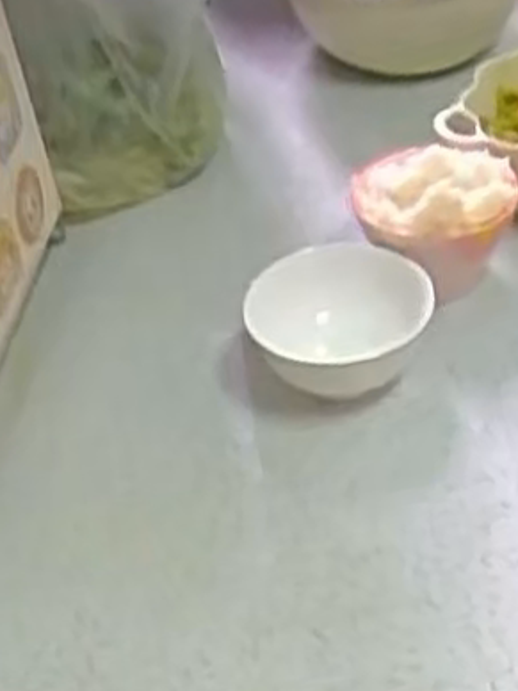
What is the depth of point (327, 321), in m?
0.817
